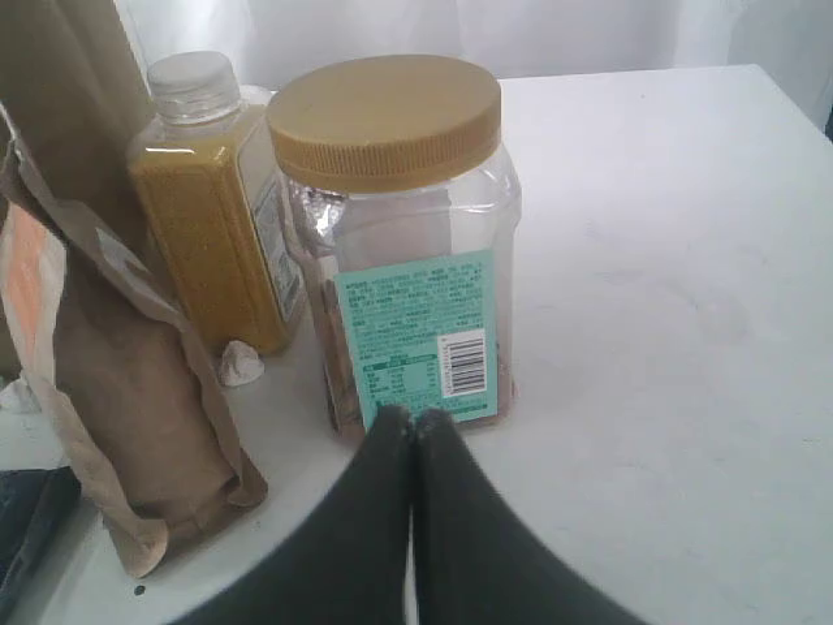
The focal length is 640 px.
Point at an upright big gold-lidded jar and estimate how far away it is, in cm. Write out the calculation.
Position in the image: (398, 223)
Opposite edges: (318, 260), (519, 221)
Apparent size = √((519 − 318)² + (260 − 221)²) = 205 px
Actual size ≈ 8.4 cm
Distance = focal length × actual size ÷ apparent size = 640 × 8.4 ÷ 205 = 26.2 cm
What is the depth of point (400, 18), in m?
0.733
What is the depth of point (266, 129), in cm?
33.4
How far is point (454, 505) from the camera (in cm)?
8.4
